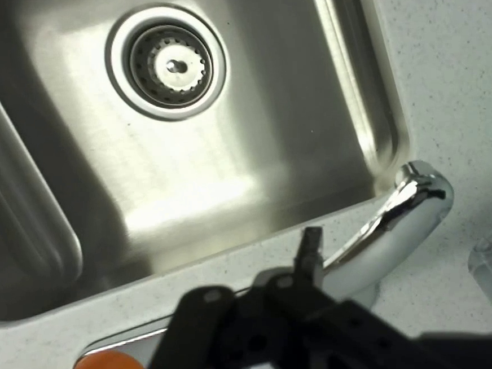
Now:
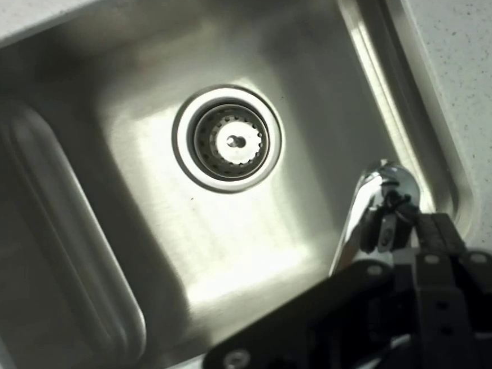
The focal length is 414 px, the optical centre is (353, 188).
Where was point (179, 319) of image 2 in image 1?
[117, 243]
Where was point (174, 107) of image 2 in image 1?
[106, 23]
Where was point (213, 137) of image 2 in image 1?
[151, 60]
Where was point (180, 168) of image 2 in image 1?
[115, 91]
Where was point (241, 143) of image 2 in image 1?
[182, 69]
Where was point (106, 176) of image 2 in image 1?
[30, 94]
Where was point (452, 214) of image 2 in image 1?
[391, 155]
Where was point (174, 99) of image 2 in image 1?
[106, 13]
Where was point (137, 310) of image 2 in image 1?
[72, 235]
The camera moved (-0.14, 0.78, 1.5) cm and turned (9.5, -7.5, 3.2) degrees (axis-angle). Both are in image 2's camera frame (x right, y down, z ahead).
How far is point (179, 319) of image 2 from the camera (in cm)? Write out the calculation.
Same point in image 1: (117, 243)
Lens distortion: small
Corrected for the turn = (117, 243) rotated by (-9.5, 7.5, -3.2) degrees = (182, 321)
Disparity in x = 182 − 179 = 3 px, too small to triangulate
Depth ≈ 46.3 cm
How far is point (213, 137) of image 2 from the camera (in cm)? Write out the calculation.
Same point in image 1: (151, 60)
Lens distortion: small
Corrected for the turn = (151, 60) rotated by (-9.5, 7.5, -3.2) degrees = (215, 146)
Disparity in y = 146 − 137 = 9 px, too small to triangulate
Depth ≈ 47.3 cm
